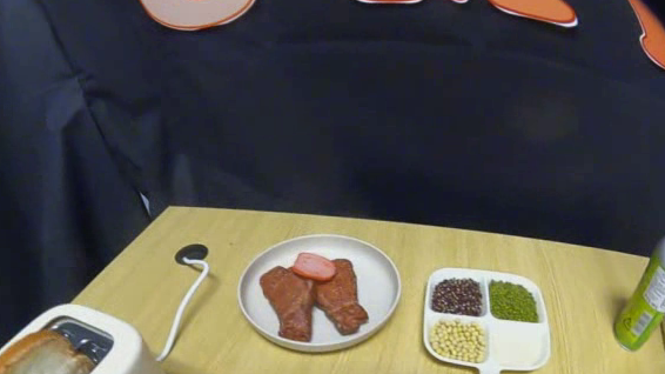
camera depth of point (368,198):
77.2 centimeters
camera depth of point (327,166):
77.5 centimeters
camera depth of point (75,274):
77.4 centimeters
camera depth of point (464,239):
59.5 centimeters
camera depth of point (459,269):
49.6 centimeters
